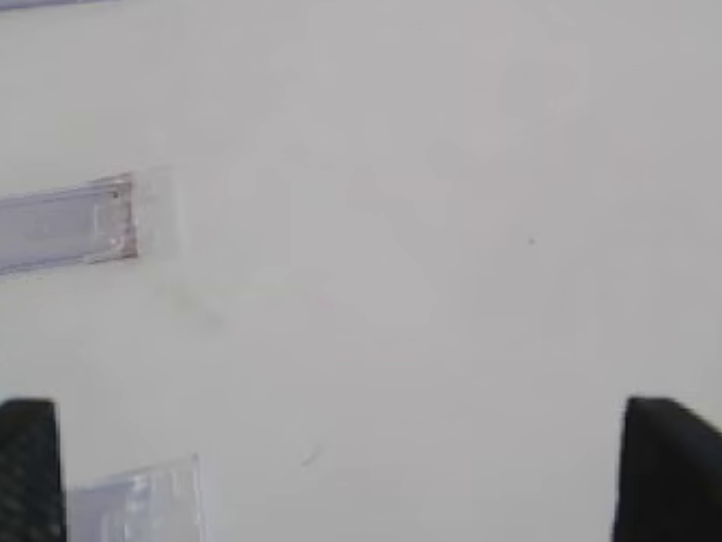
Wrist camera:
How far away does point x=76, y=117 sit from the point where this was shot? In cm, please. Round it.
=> 43
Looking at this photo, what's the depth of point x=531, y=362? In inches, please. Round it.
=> 14
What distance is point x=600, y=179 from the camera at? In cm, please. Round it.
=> 41
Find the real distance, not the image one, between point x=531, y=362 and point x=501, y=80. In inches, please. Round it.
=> 5
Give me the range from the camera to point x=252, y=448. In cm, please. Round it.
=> 34
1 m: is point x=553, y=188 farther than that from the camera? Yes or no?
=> No
